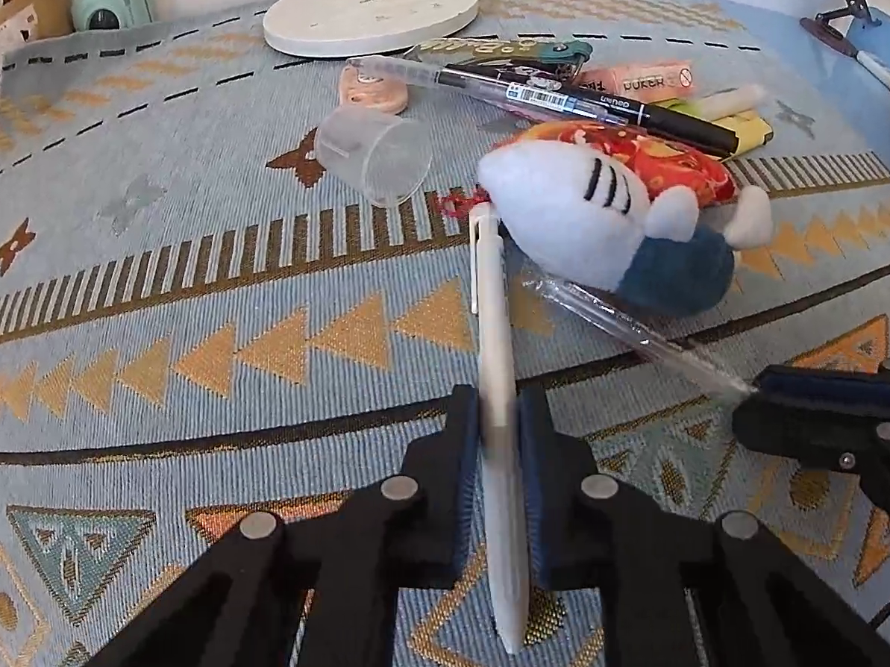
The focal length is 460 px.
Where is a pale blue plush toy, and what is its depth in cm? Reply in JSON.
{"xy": [573, 207], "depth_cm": 11.5}
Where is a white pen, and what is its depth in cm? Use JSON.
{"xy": [506, 543], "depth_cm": 10.1}
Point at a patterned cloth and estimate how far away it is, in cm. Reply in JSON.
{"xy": [171, 331], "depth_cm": 13.5}
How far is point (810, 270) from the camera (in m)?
0.172
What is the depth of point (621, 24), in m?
0.307
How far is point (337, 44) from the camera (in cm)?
23.3
